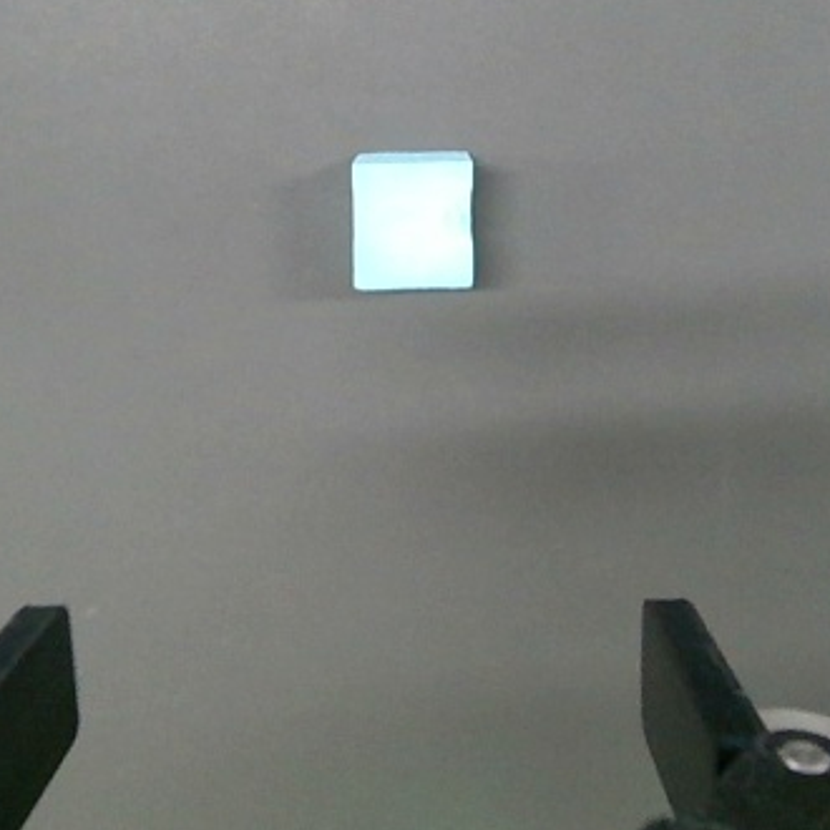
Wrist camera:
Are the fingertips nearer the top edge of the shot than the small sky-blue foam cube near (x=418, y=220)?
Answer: no
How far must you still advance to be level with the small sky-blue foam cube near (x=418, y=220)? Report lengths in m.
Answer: 0.317 m
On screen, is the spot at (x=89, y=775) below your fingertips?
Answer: yes
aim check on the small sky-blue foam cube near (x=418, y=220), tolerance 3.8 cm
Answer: no
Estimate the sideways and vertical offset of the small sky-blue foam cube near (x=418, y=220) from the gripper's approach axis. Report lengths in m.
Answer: right: 0.008 m; up: 0.072 m
